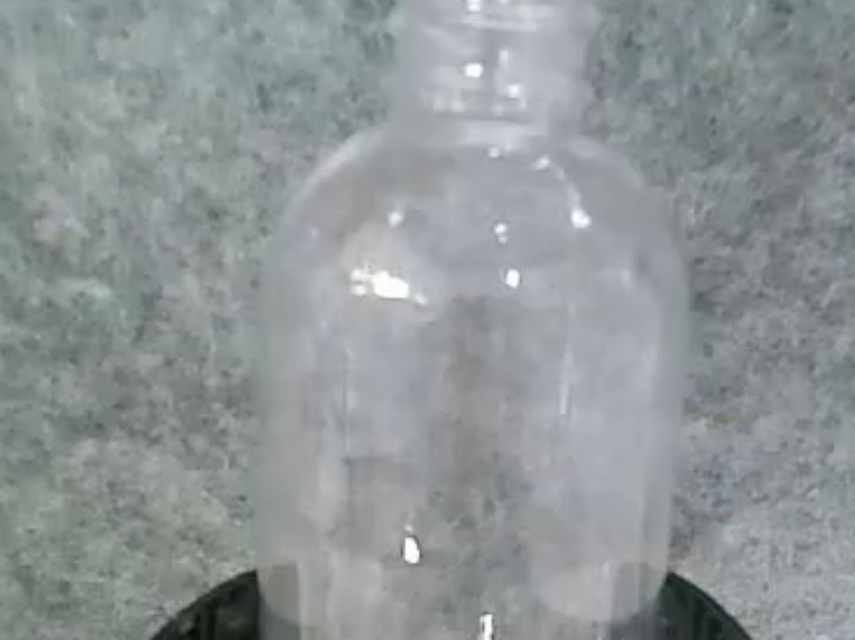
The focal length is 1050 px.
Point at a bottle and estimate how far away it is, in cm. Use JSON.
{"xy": [476, 282], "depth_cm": 13.2}
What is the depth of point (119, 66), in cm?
13.2
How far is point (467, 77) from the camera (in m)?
0.129
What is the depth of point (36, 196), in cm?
13.5
